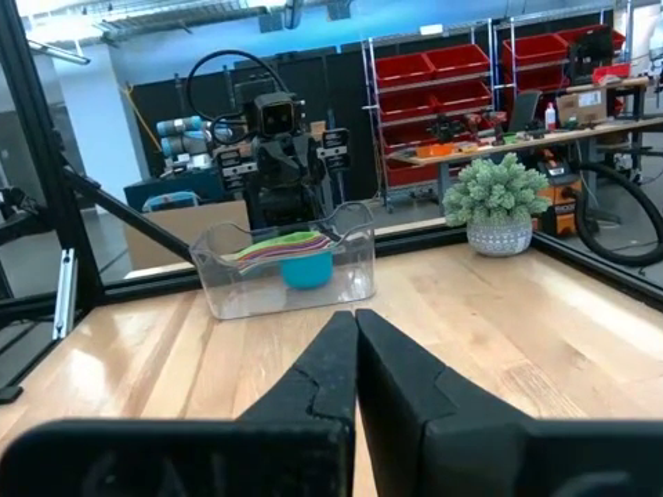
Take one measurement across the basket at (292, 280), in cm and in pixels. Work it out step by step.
True size ~ 22.4 cm
Edges: (200, 276), (373, 248)
Apparent size = sqrt((373 - 200)**2 + (276 - 248)**2) = 175 px
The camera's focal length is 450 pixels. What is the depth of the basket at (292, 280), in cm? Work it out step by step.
Distance = focal length * true size / apparent size = 450 * 22.4 / 175 = 57.6 cm
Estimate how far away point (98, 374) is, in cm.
52.2
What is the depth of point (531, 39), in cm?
350.9
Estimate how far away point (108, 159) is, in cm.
448.6
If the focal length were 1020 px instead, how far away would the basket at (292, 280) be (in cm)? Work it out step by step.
Distance = focal length * true size / apparent size = 1020 * 22.4 / 175 = 130.6 cm
